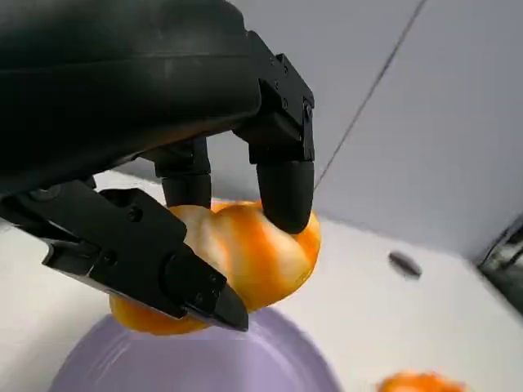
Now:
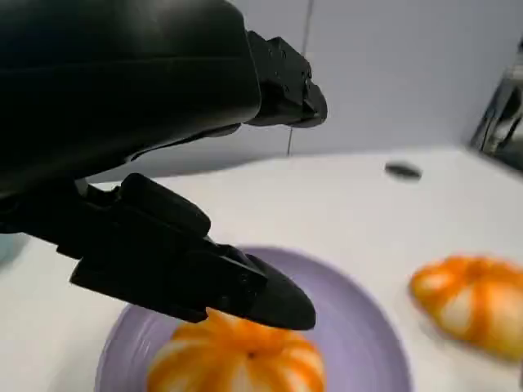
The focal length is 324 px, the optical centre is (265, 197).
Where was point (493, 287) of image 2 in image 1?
out of view
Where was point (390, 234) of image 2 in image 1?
[374, 327]
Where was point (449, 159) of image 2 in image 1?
[449, 268]
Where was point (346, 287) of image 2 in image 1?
[319, 372]
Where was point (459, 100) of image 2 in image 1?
[476, 218]
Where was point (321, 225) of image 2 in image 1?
[312, 295]
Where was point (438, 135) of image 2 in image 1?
[446, 242]
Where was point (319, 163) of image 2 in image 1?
[327, 230]
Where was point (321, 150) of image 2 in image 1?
[333, 218]
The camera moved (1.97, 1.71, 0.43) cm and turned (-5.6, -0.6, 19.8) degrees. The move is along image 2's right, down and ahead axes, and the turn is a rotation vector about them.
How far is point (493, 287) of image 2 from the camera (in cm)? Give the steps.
In image 1: out of view, so can't triangulate
Depth by eye ≈ 23.9 cm
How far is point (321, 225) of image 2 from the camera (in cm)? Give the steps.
In image 1: (312, 295)
Lens distortion: small
Corrected for the turn = (312, 295) rotated by (5.6, 0.6, -19.8) degrees = (339, 240)
Shift in x = 339 - 321 = 18 px
Pixels from centre = 339 - 265 = 74 px
Depth = (focal length · move right - pixels from centre · move ahead) / shift = (324 · 1.97 - 74 · 0.43) / 18 = (638.28 - 31.82) / 18 = 606.46 / 18 = 33.7 cm
